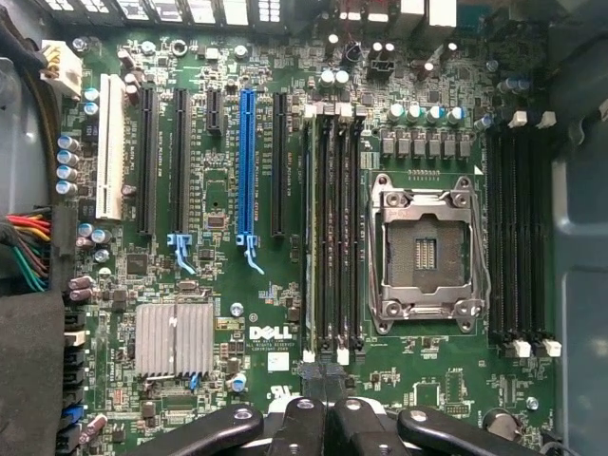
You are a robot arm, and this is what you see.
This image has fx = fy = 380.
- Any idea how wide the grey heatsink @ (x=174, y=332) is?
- approx. 1.8 inches
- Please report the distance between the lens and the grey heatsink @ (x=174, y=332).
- approx. 9.0 inches
